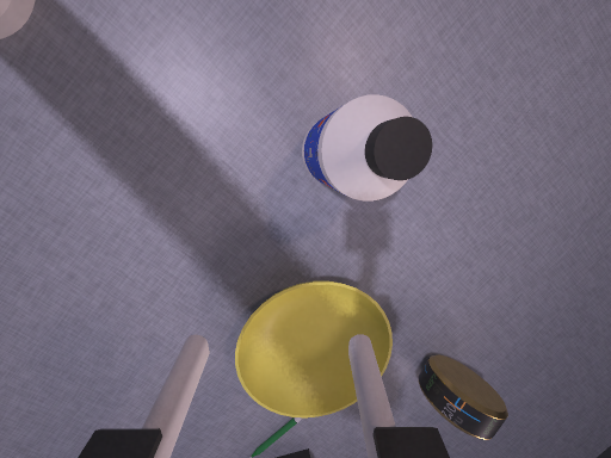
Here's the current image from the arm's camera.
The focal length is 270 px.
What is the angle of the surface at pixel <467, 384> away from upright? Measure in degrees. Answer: 0°
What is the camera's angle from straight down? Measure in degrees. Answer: 17°
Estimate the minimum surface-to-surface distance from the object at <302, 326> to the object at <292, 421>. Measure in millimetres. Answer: 46 mm
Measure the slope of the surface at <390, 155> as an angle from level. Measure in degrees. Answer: 0°
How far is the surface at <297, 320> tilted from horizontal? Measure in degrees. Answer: 0°
